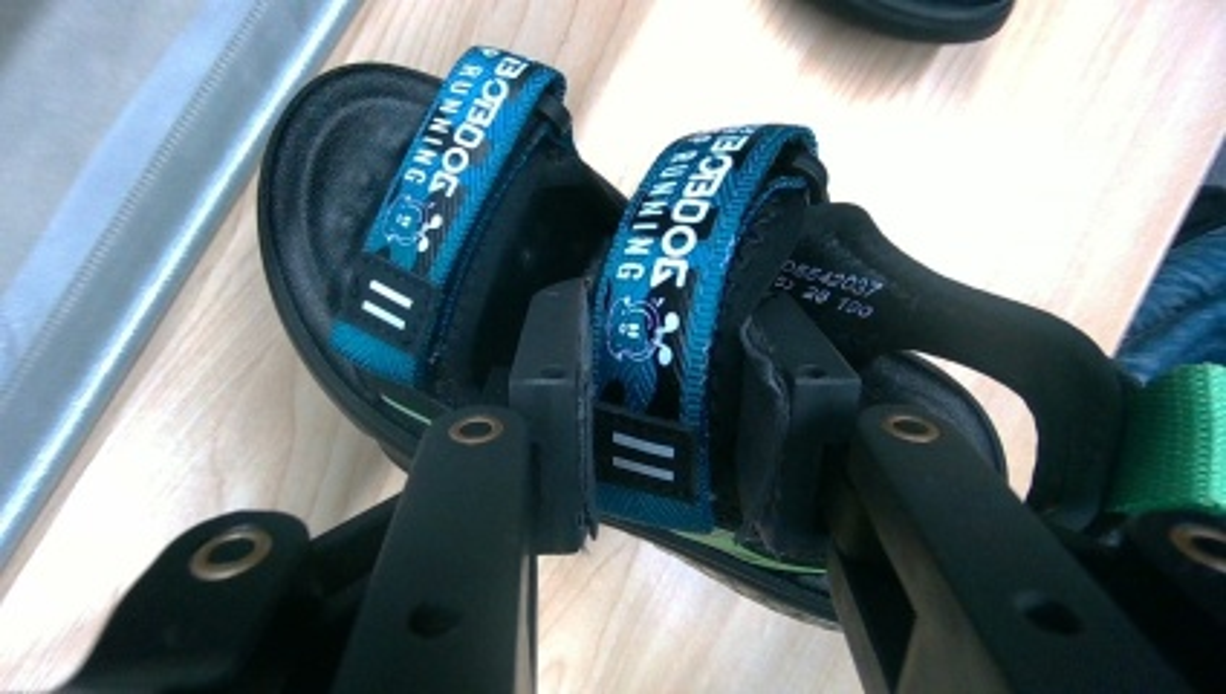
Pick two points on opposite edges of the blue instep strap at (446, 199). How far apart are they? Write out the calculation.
Actual size ≈ 7.2 cm
Opposite edges: (363, 369), (517, 55)
Size in the image = √((517 - 363)² + (369 - 55)²) = 350 px
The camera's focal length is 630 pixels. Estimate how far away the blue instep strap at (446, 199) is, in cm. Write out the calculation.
Distance from the camera = focal length × actual size / size in the image = 630 × 7.2 / 350 = 13.0 cm
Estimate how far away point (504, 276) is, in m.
0.133
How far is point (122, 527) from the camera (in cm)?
19.4
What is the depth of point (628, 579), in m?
0.210
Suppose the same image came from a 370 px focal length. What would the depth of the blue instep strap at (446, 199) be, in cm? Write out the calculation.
Distance from the camera = focal length × actual size / size in the image = 370 × 7.2 / 350 = 7.6 cm
